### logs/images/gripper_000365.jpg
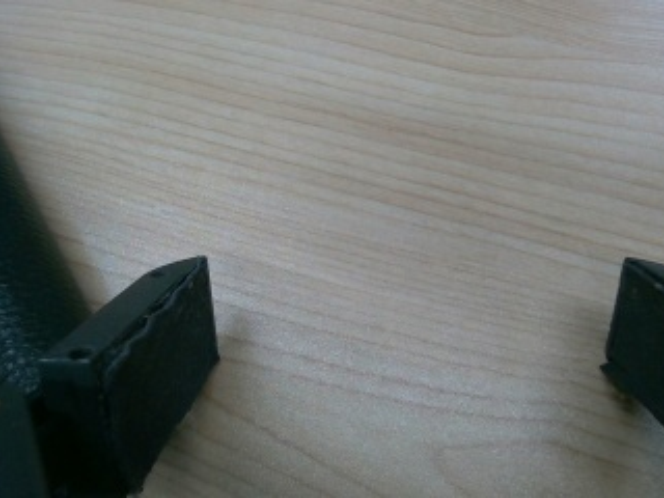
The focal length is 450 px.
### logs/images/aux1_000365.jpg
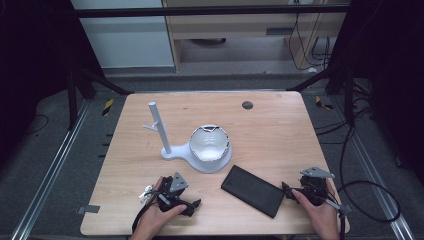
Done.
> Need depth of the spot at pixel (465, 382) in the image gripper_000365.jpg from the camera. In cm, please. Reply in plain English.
About 9.2 cm from the camera.
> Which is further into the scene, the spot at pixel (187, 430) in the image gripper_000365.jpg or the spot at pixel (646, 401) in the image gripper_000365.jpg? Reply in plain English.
The spot at pixel (187, 430) in the image gripper_000365.jpg, by depth.
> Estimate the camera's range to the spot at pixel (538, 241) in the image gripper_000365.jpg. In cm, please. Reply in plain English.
10.6 cm or so.
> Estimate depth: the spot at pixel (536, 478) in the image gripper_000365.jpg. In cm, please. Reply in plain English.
8.3 cm.
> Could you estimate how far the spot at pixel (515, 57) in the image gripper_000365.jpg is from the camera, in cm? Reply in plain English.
I'd say 13.6 cm.
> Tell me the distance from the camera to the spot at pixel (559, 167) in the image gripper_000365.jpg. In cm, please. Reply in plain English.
I'd estimate 11.5 cm.
